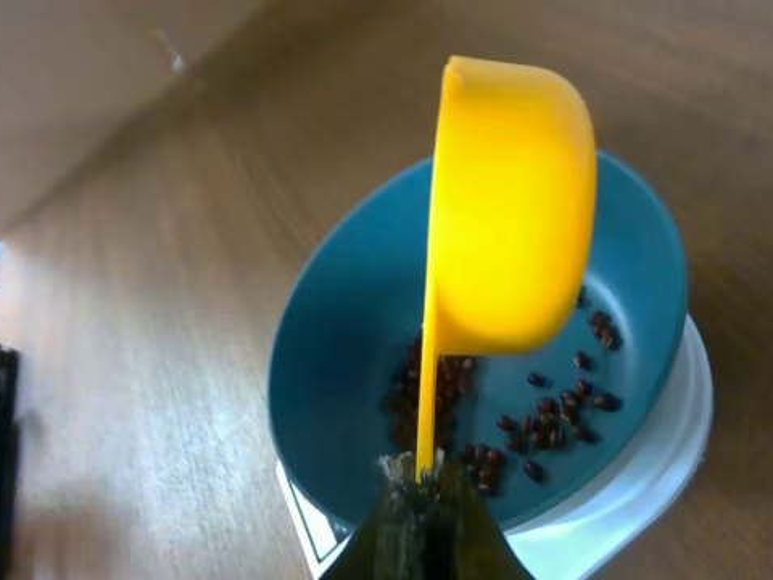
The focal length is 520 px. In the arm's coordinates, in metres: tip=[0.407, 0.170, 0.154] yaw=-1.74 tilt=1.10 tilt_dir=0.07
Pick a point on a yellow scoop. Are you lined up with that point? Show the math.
Yellow scoop: pixel (516, 155)
Where the gripper would land if lowered vertically: (530, 539)
Gap right in the image ~ 0.028 m (measured in the arm's xy plane; from this camera angle, the point appears left of the landing spot)
Gap up in the image ~ 0.050 m
Image right, in the arm's axes = (cos(yaw), sin(yaw)) = (cos(-1.74), sin(-1.74)) = (-0.168, -0.986)
Image up, in the arm's axes = (-sin(yaw), cos(yaw)) = (0.986, -0.168)
Move = gap right * image right + gap up * image up = 0.028 * (-0.168, -0.986) + 0.050 * (0.986, -0.168) = (0.045, -0.036) m
Goal = tip + move = (0.407, 0.170) + (0.045, -0.036) = (0.452, 0.134) m
Distance to move = sqrt(0.045**2 + (-0.036)**2) = 0.058 m
Lined up (within 0.02 m)? 0.058 >= 0.02, so no
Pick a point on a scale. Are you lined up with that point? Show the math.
Scale: pixel (566, 542)
Where the gripper would land if lowered vertically: (530, 539)
Gap right in the image ~ -0.007 m (measured in the arm's xy plane; from this camera angle, the point appears right of the landing spot)
Gap up in the image ~ 0.012 m
Image right, in the arm's axes = (cos(yaw), sin(yaw)) = (cos(-1.74), sin(-1.74)) = (-0.168, -0.986)
Image up, in the arm's axes = (-sin(yaw), cos(yaw)) = (0.986, -0.168)
Move = gap right * image right + gap up * image up = -0.007 * (-0.168, -0.986) + 0.012 * (0.986, -0.168) = (0.013, 0.005) m
Goal = tip + move = (0.407, 0.170) + (0.013, 0.005) = (0.420, 0.175) m
Distance to move = sqrt(0.013**2 + 0.005**2) = 0.014 m
Lined up (within 0.02 m)? 0.014 < 0.02, so yes
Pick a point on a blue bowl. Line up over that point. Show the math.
Blue bowl: pixel (351, 319)
Where the gripper would land if lowered vertically: (530, 539)
Gap right in the image ~ -0.090 m
Gap up in the image ~ 0.112 m
Image right, in the arm's axes = (cos(yaw), sin(yaw)) = (cos(-1.74), sin(-1.74)) = (-0.168, -0.986)
Image up, in the arm's axes = (-sin(yaw), cos(yaw)) = (0.986, -0.168)
Move = gap right * image right + gap up * image up = -0.090 * (-0.168, -0.986) + 0.112 * (0.986, -0.168) = (0.126, 0.070) m
Goal = tip + move = (0.407, 0.170) + (0.126, 0.070) = (0.533, 0.240) m
Distance to move = sqrt(0.126**2 + 0.070**2) = 0.144 m
Lined up already (within 0.02 m)? 0.144 >= 0.02, so no
